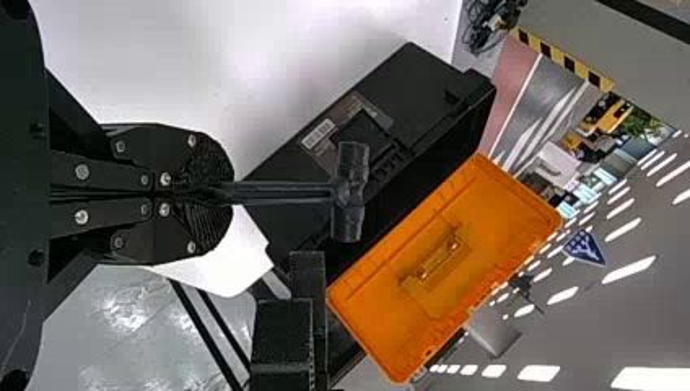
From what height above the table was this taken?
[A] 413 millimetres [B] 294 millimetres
[B] 294 millimetres
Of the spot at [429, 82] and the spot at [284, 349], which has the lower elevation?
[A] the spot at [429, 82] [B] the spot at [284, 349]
[A] the spot at [429, 82]
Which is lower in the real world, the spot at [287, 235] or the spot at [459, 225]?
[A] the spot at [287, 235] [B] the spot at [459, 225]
[A] the spot at [287, 235]
